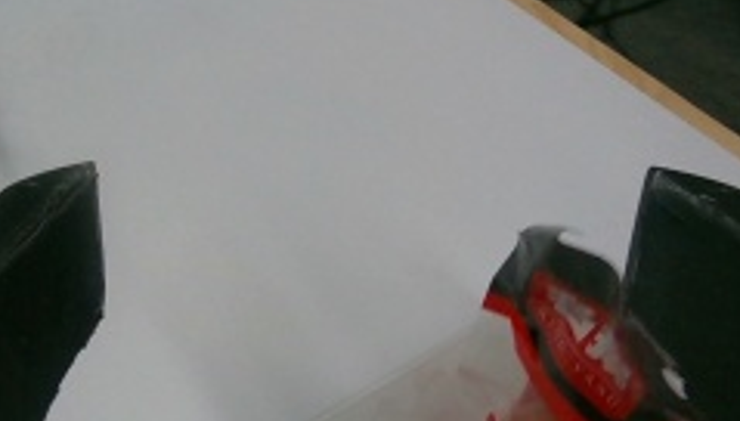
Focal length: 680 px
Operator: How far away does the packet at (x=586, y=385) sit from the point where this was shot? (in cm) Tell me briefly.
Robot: The camera is 19.7 centimetres from the packet at (x=586, y=385).
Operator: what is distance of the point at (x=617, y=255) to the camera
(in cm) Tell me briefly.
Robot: Roughly 37.5 centimetres from the viewpoint.
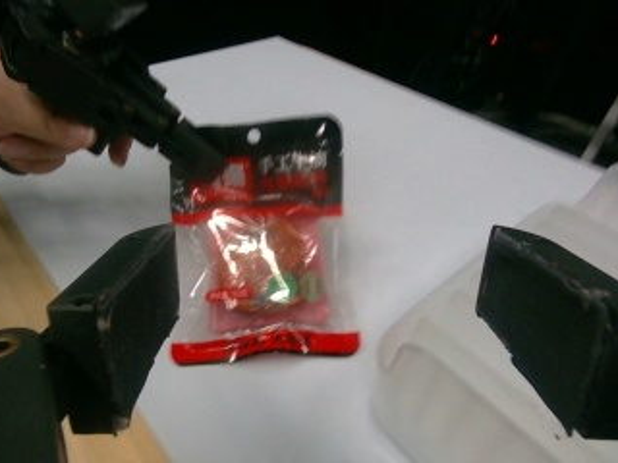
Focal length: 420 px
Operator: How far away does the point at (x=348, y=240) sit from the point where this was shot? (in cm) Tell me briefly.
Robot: The camera is 34.6 centimetres from the point at (x=348, y=240).
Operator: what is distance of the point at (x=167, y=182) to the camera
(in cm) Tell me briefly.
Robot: Roughly 38.5 centimetres from the viewpoint.
